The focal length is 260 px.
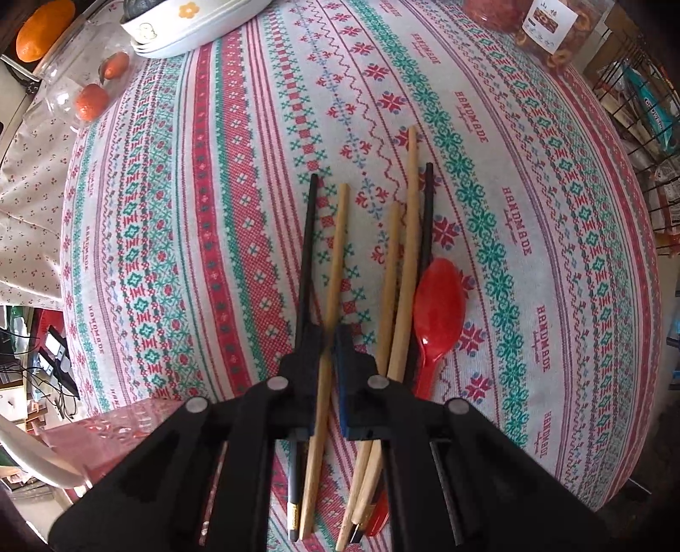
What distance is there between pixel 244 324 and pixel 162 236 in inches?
3.14

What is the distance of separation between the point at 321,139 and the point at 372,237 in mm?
63

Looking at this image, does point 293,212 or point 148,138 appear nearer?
point 293,212

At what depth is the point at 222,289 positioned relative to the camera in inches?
5.29

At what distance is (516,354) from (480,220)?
76mm

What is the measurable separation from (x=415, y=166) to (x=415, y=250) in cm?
4.5

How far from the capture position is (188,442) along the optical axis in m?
0.052

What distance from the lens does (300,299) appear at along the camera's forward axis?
12.7 centimetres

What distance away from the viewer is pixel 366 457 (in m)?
0.112

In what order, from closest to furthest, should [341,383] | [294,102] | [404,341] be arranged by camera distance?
1. [341,383]
2. [404,341]
3. [294,102]

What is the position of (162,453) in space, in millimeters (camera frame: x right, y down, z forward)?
(-46, 52, 48)

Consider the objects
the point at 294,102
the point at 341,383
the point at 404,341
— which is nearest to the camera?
the point at 341,383

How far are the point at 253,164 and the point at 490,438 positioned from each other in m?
0.165

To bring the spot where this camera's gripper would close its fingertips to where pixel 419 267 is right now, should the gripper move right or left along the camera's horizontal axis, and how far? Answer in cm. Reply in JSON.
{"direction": "right", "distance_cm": 4.4}

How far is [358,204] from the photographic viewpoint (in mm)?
129

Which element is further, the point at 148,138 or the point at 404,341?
the point at 148,138

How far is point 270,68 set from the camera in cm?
14.5

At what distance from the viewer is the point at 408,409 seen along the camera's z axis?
0.223 ft

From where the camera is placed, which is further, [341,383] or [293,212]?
[293,212]

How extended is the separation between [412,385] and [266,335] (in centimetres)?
7.8

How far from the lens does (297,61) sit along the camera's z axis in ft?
0.469

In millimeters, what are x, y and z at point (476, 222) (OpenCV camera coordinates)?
(77, -24, 120)

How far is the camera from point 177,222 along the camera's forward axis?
14.1cm

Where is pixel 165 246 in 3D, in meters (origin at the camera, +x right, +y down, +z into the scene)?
(-0.102, -0.013, 0.140)

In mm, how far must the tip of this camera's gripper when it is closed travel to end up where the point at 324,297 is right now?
20

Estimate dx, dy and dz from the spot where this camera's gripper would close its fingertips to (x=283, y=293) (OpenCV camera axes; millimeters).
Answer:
(-22, -22, -1)

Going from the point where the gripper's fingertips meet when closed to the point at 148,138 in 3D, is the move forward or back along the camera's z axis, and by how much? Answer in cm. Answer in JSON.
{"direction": "forward", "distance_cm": 2.2}
